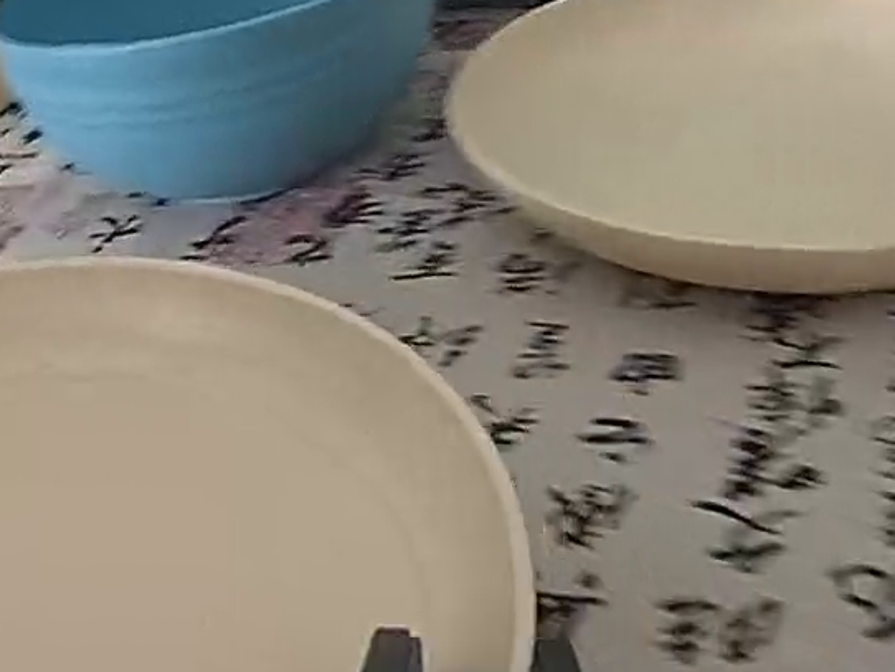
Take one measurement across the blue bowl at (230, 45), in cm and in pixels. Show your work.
True size ~ 12.8 cm
Edges: (6, 78), (432, 22)
Apparent size = sqrt((432 - 6)**2 + (78 - 22)**2) = 430 px
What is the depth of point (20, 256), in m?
0.377
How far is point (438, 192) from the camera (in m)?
0.374
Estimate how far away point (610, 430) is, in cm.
27.7
